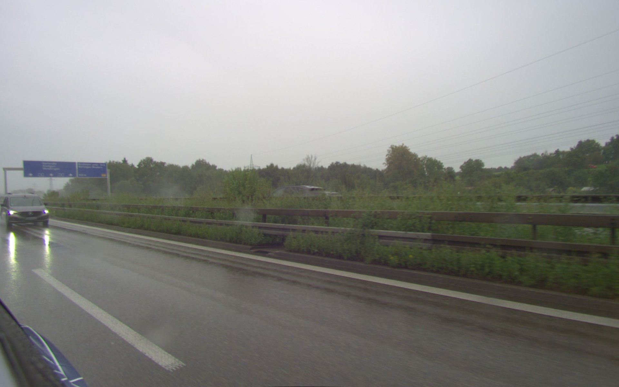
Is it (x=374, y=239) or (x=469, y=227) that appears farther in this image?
(x=374, y=239)

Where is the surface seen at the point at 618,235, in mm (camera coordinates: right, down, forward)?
(5280, 701, 5412)

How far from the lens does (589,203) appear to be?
18.0ft

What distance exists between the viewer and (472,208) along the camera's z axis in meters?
6.79

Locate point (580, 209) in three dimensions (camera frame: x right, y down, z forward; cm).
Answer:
(487, 28, 567)

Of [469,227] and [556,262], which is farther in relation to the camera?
[469,227]

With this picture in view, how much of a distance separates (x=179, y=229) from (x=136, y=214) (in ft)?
16.9

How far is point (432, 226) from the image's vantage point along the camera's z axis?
624 cm

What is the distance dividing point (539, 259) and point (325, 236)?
4.19 meters

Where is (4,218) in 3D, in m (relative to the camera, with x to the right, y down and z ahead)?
(-17.64, 1.49, 18.90)

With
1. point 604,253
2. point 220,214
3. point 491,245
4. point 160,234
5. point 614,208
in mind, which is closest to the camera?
point 604,253

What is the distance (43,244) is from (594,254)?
13.9 meters

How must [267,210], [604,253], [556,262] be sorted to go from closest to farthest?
[604,253] → [556,262] → [267,210]

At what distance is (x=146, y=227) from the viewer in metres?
13.8

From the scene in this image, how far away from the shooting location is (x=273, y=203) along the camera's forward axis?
11525mm

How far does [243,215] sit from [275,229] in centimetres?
245

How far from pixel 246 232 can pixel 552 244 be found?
718 cm

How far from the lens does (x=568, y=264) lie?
4729 millimetres

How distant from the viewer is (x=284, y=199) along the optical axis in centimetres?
1134

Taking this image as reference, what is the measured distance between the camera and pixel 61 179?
7704 cm

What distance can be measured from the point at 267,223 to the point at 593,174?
81.8 m

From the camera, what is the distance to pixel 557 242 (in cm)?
492

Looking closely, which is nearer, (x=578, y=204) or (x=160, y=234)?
(x=578, y=204)
